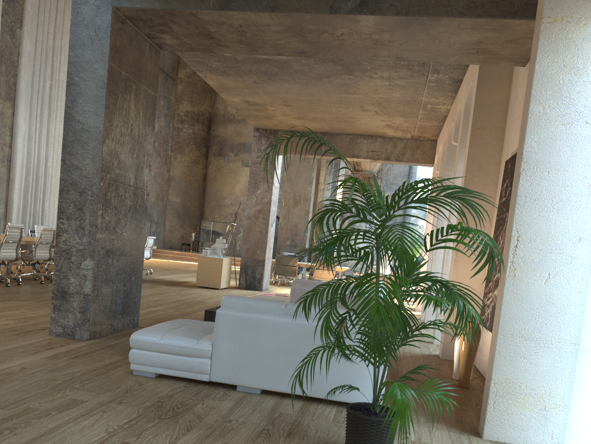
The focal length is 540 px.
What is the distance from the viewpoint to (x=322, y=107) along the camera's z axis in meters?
10.6

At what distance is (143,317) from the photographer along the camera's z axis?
280 inches

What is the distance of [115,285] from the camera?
5.78 m

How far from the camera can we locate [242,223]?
26.9 meters

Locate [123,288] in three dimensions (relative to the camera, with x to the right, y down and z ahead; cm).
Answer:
(-194, 74, 597)

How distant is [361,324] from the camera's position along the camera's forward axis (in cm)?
254

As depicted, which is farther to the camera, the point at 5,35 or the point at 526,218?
the point at 5,35

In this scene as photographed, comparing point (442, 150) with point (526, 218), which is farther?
point (442, 150)

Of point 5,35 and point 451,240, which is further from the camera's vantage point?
point 5,35

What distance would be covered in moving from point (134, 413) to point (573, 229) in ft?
10.0

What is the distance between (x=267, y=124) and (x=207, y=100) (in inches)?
691

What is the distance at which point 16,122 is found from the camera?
16.5 metres

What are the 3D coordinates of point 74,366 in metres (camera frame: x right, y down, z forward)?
(-1.82, 1.18, 4.27)

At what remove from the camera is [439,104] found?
960 centimetres

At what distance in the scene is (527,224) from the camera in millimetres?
3558

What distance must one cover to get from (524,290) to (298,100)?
7408 mm

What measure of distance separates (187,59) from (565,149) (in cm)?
645

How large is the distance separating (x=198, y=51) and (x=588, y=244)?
15.4 feet

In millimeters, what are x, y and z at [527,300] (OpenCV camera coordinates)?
(1538, 518, 3523)

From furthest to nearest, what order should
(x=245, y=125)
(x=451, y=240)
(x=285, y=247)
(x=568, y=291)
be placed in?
(x=245, y=125) → (x=285, y=247) → (x=568, y=291) → (x=451, y=240)

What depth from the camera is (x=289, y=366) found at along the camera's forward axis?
3973mm

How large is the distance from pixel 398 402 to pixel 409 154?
34.0 feet

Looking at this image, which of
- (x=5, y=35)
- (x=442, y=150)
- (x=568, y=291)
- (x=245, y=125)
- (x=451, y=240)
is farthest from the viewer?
(x=245, y=125)
